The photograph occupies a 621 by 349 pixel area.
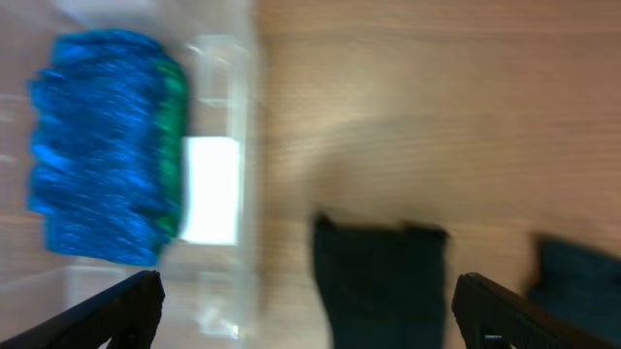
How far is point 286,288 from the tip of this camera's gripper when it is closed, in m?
0.302

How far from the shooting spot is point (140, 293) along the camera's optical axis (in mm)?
83

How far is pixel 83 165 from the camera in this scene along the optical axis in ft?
1.068

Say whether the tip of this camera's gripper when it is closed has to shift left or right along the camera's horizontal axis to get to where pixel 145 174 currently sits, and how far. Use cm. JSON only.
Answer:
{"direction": "left", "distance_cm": 17.2}

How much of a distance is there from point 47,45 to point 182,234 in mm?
286

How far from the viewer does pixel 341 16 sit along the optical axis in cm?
35.4

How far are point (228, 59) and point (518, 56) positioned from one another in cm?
32.4

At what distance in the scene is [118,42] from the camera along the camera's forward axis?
0.335 meters

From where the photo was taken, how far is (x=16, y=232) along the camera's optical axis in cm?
40.0

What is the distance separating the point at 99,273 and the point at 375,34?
0.444m

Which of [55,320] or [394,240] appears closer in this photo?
[55,320]

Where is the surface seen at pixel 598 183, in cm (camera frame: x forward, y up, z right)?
(34.3, -1.2, 32.0)

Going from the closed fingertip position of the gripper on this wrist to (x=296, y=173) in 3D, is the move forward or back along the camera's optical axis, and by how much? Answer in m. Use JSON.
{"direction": "forward", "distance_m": 0.274}

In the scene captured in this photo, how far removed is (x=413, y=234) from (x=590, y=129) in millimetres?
223

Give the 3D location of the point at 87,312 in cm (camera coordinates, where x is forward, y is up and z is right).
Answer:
(6.5, -2.9, -4.6)

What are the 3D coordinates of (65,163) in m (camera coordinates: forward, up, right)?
(0.324, 0.010, -0.252)

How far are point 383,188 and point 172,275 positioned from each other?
278mm

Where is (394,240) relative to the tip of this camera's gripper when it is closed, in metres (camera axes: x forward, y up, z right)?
(0.259, -0.041, 0.098)

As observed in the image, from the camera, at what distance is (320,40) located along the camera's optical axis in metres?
0.358

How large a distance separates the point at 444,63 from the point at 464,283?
32.0 cm

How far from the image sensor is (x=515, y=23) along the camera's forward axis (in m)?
0.340

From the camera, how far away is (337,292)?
0.360 metres

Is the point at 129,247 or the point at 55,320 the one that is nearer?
the point at 55,320

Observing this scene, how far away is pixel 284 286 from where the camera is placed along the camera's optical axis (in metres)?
0.378
